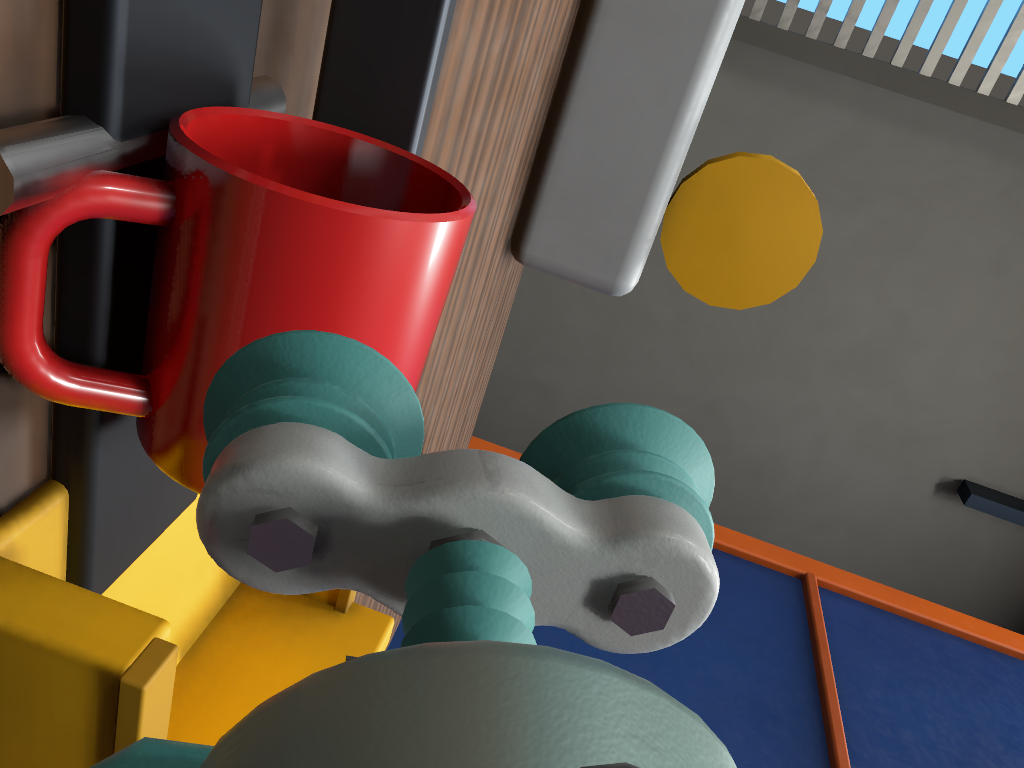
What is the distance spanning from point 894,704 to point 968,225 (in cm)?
265.4

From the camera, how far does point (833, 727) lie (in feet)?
6.99

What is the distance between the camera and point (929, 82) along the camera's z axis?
371.3cm

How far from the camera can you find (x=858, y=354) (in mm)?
4440

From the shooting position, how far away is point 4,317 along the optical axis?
7.65 inches

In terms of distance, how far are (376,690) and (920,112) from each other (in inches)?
175.75

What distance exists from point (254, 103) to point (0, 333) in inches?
4.13

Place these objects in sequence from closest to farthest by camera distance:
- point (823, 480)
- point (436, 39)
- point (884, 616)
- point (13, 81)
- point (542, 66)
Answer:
point (13, 81)
point (436, 39)
point (542, 66)
point (884, 616)
point (823, 480)

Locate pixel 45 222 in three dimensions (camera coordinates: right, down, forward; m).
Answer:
(-0.103, -0.036, 0.187)

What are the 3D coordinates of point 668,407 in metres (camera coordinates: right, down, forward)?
(0.882, 0.132, 4.790)

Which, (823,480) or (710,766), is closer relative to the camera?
(710,766)

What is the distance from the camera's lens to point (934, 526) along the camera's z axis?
4765 mm

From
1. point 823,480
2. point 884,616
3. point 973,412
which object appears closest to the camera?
point 884,616

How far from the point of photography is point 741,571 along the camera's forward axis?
2.64 metres

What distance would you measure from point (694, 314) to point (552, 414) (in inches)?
39.92

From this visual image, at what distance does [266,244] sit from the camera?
193 mm

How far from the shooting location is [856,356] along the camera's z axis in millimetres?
4446

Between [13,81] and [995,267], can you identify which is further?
[995,267]

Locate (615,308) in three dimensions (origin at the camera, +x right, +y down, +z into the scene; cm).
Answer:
(56.1, -40.9, 460.6)

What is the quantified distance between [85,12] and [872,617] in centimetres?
284.1

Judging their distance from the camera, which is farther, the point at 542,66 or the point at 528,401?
the point at 528,401

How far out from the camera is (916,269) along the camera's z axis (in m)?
4.20

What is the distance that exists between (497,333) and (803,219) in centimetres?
54.8
